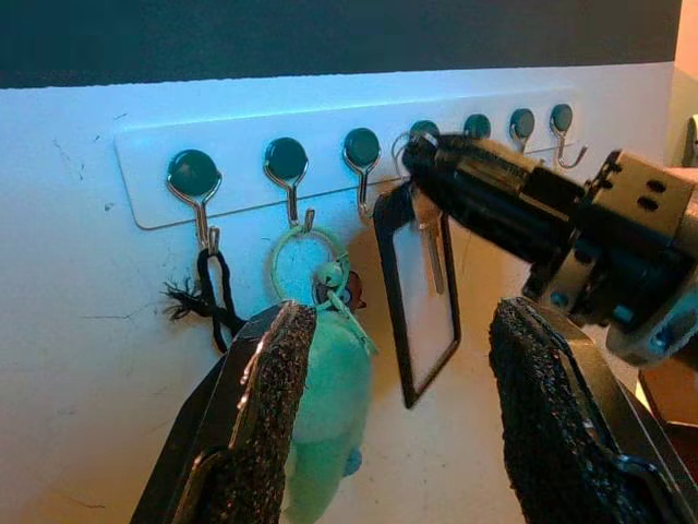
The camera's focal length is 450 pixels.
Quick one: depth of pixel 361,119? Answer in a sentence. From where the picture was taken, pixel 361,119 is about 22.1 centimeters away.
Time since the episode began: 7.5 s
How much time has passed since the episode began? 7.5 s
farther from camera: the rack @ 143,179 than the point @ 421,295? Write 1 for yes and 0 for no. 0
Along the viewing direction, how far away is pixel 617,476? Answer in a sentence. From where the picture was taken, pixel 617,476 is about 6.2 centimeters away.
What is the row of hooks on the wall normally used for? Hanging up keys and small items
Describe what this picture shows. A robot gripper's black jaws face a white wall-mounted strip of hooks holding a black cord, a mint-green plush-like item on a ring, and a black-framed tag with a key, while another robotic gripper reaches in from the right.
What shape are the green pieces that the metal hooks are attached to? Round
